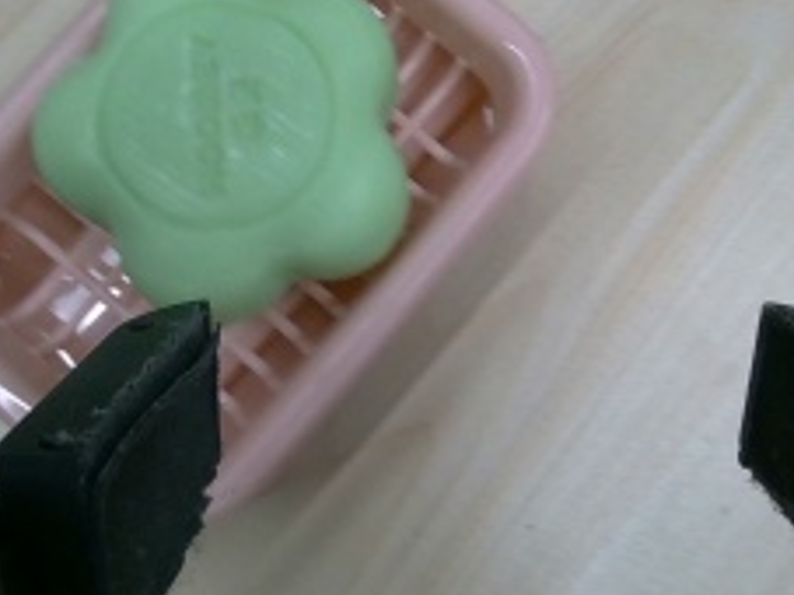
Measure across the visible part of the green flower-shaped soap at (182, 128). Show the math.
True size ≈ 6.3 cm
Opposite edges: (42, 97), (407, 180)
Apparent size = √((407 − 42)² + (180 − 97)²) = 374 px
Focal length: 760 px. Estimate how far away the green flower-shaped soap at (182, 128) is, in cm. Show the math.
Depth = focal length × true size ÷ apparent size = 760 × 6.3 ÷ 374 = 12.8 cm
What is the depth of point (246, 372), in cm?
16.2
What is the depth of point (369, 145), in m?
0.127
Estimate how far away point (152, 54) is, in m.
0.124
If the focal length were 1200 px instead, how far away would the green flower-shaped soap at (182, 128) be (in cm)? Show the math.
Depth = focal length × true size ÷ apparent size = 1200 × 6.3 ÷ 374 = 20.2 cm
